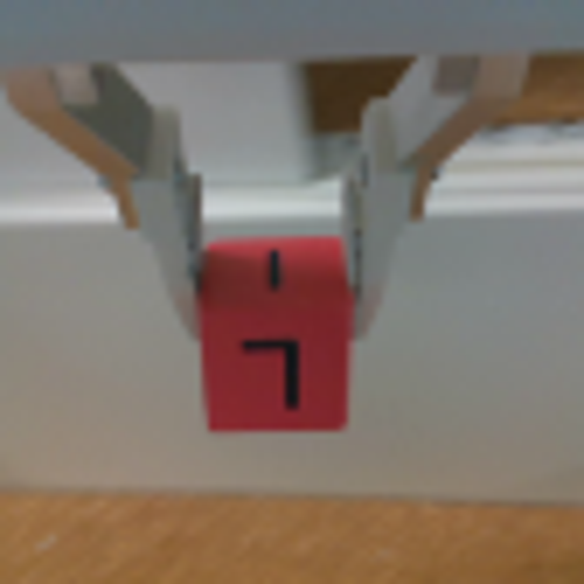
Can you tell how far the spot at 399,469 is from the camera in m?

0.448 m.

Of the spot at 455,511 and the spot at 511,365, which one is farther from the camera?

The spot at 455,511.

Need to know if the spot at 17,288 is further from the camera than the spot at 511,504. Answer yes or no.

No.

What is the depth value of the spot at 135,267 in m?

0.335 m.

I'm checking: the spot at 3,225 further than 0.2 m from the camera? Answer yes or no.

Yes.

